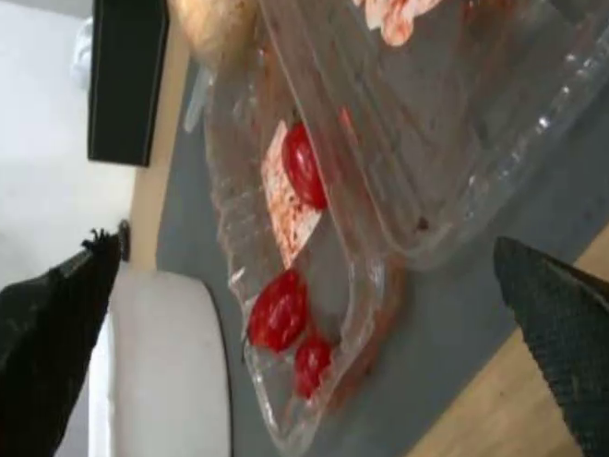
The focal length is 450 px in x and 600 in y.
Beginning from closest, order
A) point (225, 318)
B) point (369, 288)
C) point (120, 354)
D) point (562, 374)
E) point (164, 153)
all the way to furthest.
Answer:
point (562, 374) → point (369, 288) → point (120, 354) → point (225, 318) → point (164, 153)

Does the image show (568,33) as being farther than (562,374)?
Yes

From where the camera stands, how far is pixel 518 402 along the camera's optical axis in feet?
0.49

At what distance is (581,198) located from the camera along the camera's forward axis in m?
0.13

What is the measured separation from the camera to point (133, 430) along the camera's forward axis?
278 mm

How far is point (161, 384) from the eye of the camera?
0.30 m

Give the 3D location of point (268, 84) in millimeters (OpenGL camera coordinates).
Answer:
(-25, 74, -310)

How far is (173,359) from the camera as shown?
316 mm

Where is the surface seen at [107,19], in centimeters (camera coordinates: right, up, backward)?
(-25.6, 20.3, -57.1)

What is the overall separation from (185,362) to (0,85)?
1.950ft

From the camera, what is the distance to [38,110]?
72.9cm

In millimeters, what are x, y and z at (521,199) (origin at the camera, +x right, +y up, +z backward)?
(70, 7, -150)

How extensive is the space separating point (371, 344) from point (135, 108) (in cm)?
54.4

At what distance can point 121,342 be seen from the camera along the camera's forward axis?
293 millimetres

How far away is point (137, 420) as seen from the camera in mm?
282

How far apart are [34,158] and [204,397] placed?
0.64m

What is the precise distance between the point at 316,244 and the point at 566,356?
158mm

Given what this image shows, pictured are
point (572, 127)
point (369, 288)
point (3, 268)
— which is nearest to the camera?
point (572, 127)

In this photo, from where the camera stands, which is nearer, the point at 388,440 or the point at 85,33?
the point at 388,440

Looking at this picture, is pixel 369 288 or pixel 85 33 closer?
pixel 369 288

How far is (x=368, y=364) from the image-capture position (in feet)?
0.71

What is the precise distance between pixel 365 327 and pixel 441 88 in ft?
0.26

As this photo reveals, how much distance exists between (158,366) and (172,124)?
330 mm
